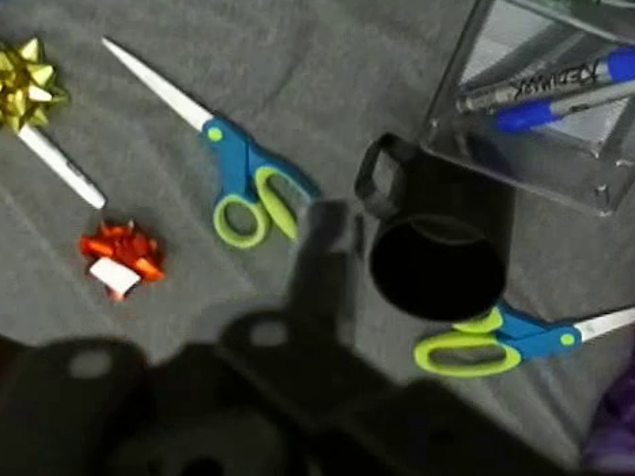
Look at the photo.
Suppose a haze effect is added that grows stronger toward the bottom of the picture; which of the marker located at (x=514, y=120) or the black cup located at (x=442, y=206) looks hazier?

The black cup

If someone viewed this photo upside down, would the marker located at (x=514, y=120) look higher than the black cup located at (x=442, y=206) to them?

No

